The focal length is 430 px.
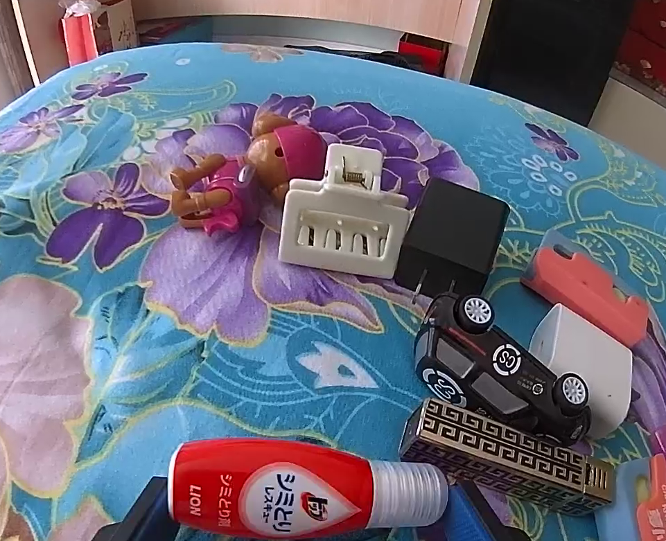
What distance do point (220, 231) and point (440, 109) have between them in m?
0.204

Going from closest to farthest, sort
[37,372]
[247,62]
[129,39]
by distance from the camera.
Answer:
1. [37,372]
2. [247,62]
3. [129,39]

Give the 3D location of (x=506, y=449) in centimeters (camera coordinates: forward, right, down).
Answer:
(11.7, 5.5, 5.3)

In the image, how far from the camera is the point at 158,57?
355 millimetres

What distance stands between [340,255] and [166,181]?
0.109m

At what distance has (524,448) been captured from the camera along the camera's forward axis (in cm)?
11.8

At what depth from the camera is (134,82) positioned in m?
0.315

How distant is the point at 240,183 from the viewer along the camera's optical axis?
7.25 inches

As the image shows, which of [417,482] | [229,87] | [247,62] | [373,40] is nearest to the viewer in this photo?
[417,482]

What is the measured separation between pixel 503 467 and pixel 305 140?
0.536ft

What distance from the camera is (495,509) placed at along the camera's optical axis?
121 mm

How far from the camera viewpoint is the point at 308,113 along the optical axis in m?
0.281

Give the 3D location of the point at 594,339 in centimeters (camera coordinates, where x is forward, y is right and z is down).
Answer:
(15.1, 10.8, 2.2)

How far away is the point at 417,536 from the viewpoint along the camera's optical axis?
0.367 ft

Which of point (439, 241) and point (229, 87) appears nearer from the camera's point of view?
point (439, 241)

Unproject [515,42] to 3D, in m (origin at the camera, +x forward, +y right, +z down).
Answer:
(0.990, 0.498, -0.662)

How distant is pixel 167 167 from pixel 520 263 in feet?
0.644

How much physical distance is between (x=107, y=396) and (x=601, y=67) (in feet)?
4.386

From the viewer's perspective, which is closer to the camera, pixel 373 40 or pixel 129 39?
pixel 129 39

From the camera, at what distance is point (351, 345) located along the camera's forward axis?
0.524 feet

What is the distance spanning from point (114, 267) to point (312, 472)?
136mm

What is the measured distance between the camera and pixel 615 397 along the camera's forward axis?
13.3 centimetres

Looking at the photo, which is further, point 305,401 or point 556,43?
point 556,43
